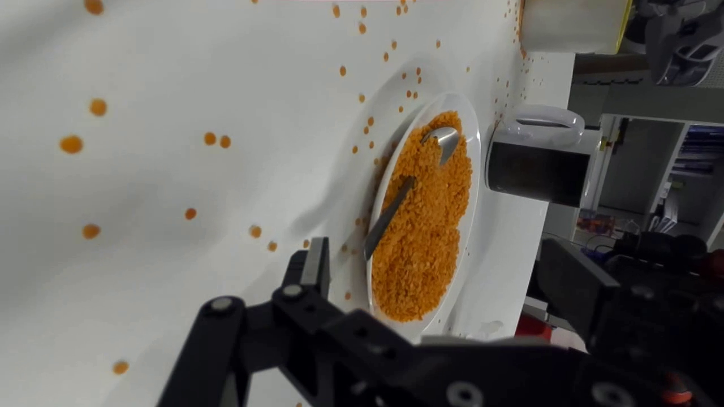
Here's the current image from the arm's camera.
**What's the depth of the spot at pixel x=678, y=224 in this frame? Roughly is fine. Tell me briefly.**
Looks like 253 centimeters.

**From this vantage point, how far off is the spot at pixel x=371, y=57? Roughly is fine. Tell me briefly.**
I'd say 21 centimeters.

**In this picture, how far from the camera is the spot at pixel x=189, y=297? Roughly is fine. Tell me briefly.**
Looks like 14 centimeters.

